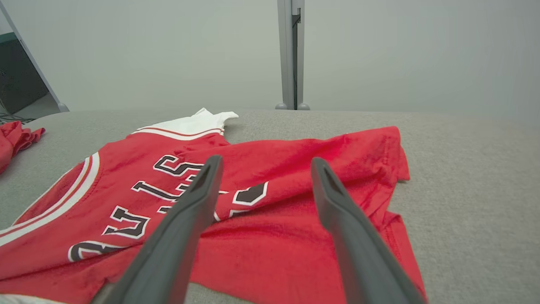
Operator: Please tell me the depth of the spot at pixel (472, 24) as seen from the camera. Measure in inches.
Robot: 18.9 inches.
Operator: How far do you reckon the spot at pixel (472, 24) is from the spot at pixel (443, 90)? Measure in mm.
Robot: 158 millimetres.
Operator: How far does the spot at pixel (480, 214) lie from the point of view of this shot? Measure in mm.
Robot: 197 millimetres.
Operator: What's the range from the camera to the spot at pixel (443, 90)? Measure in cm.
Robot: 57.6 centimetres.
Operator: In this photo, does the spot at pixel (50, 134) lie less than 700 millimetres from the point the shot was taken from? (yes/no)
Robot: Yes.
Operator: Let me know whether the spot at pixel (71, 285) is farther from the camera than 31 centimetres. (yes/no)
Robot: No.
